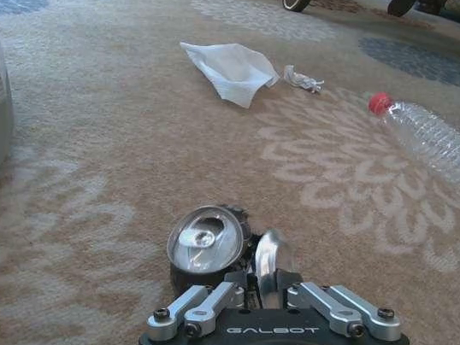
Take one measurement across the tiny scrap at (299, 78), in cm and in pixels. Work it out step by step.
Physical size ≈ 7.3 cm
Edge pixels: (284, 70), (320, 89)
Size in pixels = √((320 - 284)² + (89 - 70)²) = 41 px
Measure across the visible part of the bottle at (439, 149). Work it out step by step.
Physical size ≈ 5.9 cm
Edge pixels: (428, 166), (455, 127)
Size in pixels = √((455 - 428)² + (166 - 127)²) = 47 px
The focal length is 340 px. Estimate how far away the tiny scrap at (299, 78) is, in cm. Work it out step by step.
Depth = focal length · physical size / size in pixels = 340 · 7.3 / 41 = 60.5 cm
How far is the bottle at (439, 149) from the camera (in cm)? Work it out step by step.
Depth = focal length · physical size / size in pixels = 340 · 5.9 / 47 = 42.7 cm
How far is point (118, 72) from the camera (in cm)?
51.2
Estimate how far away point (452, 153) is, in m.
0.42
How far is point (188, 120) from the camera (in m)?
0.43
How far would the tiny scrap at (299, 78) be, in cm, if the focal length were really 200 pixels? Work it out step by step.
Depth = focal length · physical size / size in pixels = 200 · 7.3 / 41 = 35.6 cm
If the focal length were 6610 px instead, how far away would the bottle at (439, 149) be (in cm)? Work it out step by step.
Depth = focal length · physical size / size in pixels = 6610 · 5.9 / 47 = 829.8 cm
